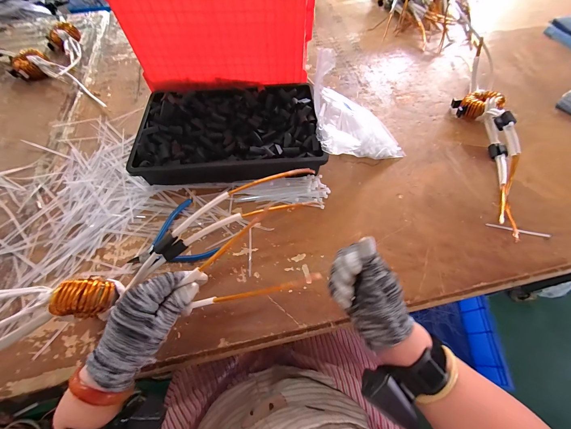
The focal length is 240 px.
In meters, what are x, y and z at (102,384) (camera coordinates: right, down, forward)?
(-0.180, 0.167, 0.239)

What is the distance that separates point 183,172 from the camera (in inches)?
17.89

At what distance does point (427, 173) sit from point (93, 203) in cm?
66.7

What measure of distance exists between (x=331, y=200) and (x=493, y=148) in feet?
1.25

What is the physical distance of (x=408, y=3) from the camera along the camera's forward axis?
0.80m

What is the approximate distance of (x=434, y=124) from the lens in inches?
22.94

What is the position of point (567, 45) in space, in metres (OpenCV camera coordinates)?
(0.857, -0.513, 0.735)

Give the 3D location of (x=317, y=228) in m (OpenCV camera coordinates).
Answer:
(0.059, 0.025, 0.447)

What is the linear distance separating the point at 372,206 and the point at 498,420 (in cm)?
31.8

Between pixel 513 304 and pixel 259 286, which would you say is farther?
pixel 513 304

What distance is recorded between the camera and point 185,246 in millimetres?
336

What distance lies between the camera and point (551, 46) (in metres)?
0.75

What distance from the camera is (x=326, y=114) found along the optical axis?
0.58 meters

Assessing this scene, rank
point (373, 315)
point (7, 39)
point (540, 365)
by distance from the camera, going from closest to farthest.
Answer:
1. point (373, 315)
2. point (7, 39)
3. point (540, 365)

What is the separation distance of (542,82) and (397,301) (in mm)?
812

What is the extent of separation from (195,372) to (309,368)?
21.8 cm

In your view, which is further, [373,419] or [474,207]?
[474,207]

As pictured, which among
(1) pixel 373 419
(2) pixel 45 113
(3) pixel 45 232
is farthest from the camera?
(2) pixel 45 113

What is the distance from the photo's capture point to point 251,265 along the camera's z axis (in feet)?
1.34

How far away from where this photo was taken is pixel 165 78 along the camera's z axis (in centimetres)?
57.6

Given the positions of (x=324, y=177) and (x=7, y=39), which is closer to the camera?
(x=324, y=177)

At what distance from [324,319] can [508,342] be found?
1.16m

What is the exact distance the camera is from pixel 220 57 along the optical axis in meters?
0.54
